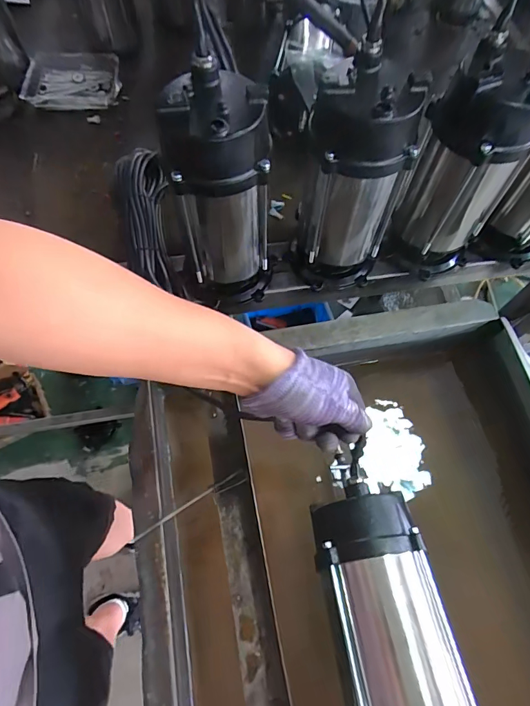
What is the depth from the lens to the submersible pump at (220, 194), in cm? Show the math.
Edges: (210, 54), (231, 301)
Actual span parallel to the image plane ≈ 32.1 cm
Span in the image = √((231 - 210)² + (301 - 54)²) = 248 px
Focal length ≈ 410 px
Distance from the camera = focal length · actual span / span in the image = 410 · 32.1 / 248 = 53.1 cm
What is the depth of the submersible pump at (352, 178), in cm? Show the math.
Edges: (379, 39), (339, 284)
Actual span parallel to the image plane ≈ 33.3 cm
Span in the image = √((379 - 339)² + (284 - 39)²) = 248 px
Distance from the camera = focal length · actual span / span in the image = 410 · 33.3 / 248 = 55.1 cm
